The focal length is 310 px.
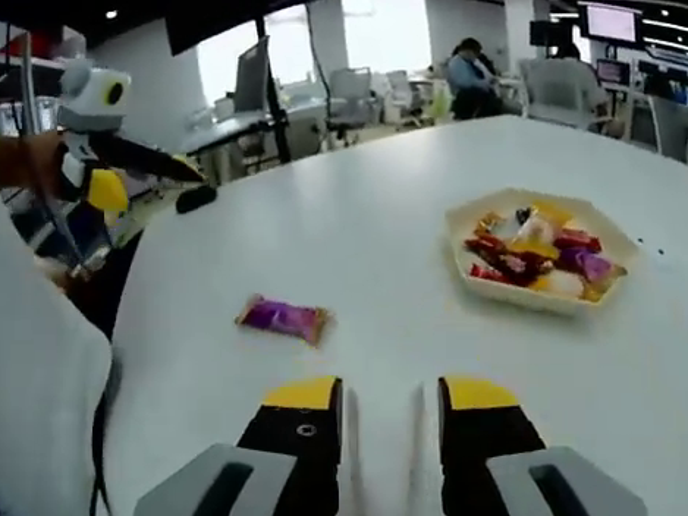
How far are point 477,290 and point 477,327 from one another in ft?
0.103

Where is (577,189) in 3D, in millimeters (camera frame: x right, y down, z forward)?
(367, -104, 383)

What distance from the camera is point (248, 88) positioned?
0.850 m

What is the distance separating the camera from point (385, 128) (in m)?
4.271

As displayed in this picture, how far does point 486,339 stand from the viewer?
0.215 metres

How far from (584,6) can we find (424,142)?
2.438 metres

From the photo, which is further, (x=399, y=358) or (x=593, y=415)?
(x=399, y=358)

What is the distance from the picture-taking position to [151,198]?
3724 millimetres

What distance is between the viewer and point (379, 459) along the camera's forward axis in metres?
0.158

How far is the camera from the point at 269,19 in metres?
3.588

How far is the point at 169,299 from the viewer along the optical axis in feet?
1.103

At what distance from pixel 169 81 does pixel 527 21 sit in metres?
6.085

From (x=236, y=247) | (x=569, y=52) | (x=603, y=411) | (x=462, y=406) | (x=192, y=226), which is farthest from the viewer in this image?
(x=569, y=52)

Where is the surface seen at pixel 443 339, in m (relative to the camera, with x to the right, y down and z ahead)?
(0.075, 0.064, 0.226)

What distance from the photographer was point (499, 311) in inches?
9.22

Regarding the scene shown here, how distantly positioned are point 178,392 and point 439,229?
1.082 ft

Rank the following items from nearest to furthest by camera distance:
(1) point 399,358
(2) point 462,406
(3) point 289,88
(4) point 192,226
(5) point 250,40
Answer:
(2) point 462,406 < (1) point 399,358 < (4) point 192,226 < (5) point 250,40 < (3) point 289,88

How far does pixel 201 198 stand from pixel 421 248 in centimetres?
48.0

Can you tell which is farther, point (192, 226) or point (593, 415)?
point (192, 226)

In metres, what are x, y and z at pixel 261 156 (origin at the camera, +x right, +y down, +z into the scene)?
(-1.047, -1.232, 3.615)

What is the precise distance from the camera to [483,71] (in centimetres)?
224.5

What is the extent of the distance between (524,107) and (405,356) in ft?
6.552

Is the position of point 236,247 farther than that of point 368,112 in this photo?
No
